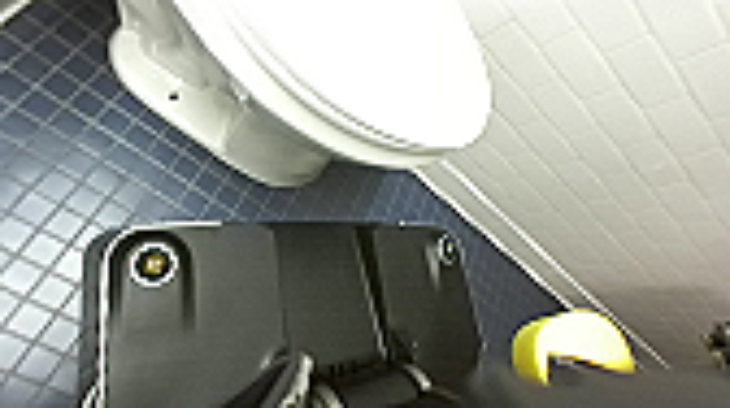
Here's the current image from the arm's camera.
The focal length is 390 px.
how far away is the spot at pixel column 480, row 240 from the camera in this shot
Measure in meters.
1.332 m
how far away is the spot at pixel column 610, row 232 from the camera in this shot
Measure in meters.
1.121 m
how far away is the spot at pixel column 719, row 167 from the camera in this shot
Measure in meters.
0.797 m
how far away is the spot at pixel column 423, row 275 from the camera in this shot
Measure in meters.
0.760 m
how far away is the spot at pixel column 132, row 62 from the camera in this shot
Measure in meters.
0.796 m
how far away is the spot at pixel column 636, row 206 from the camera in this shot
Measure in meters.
0.988 m
